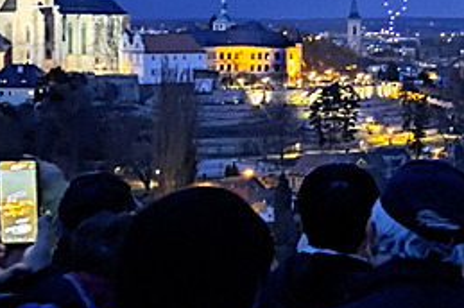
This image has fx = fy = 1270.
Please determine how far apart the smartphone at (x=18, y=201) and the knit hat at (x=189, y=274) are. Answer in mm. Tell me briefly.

distance from the smartphone at (x=18, y=201) to the knit hat at (x=189, y=274) is roughly 460 millimetres

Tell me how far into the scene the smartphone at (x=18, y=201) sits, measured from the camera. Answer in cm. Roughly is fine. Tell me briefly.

The smartphone at (x=18, y=201) has a depth from the camera of 230 centimetres.

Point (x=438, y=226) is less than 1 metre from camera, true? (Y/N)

N

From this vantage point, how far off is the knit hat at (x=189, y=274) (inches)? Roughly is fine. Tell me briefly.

From the viewpoint of this photo, the knit hat at (x=189, y=274) is 80 inches away.

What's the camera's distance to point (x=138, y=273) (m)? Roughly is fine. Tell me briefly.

Looking through the camera, point (x=138, y=273) is about 2.03 metres away.

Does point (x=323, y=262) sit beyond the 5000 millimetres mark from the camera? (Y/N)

N

